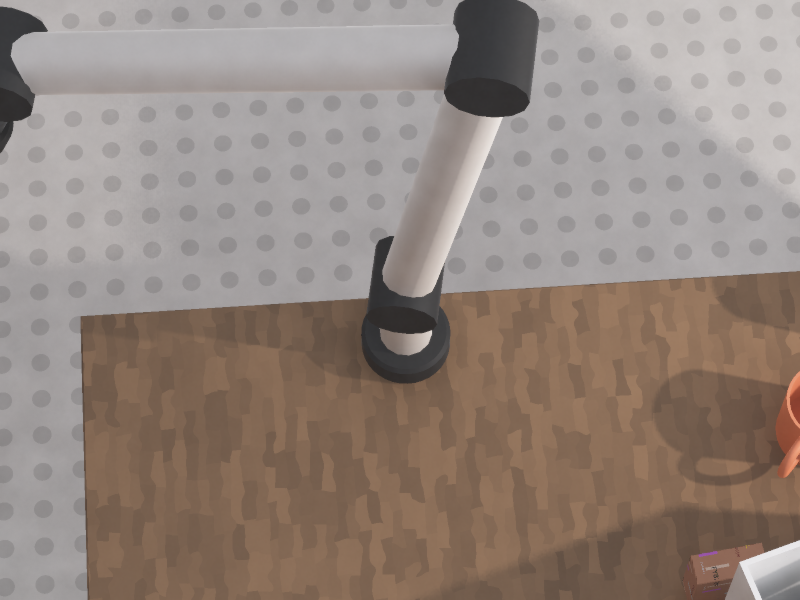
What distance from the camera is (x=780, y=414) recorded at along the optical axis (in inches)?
107.65

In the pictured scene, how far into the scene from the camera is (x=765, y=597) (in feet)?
8.614

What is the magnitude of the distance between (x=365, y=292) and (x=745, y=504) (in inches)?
40.95

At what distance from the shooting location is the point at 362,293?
3677mm

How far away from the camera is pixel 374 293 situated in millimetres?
2637

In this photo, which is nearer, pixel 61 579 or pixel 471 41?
pixel 471 41

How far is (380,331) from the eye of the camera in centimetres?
276.0

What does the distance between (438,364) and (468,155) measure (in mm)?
492

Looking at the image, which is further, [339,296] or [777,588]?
[339,296]

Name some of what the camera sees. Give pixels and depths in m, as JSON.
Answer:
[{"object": "box", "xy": [715, 571], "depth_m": 2.626}]

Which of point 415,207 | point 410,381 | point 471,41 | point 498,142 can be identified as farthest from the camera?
point 498,142

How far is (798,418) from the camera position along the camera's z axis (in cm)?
276.9

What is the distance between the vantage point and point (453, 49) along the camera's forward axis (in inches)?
86.05

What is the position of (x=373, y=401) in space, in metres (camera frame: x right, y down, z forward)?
(-0.027, 0.103, 2.780)

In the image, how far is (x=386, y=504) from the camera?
107.78 inches

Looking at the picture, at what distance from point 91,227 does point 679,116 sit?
821 millimetres

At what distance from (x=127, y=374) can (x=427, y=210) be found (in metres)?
0.491

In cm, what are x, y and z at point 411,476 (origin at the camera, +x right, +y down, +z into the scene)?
(1.2, 17.7, 274.9)
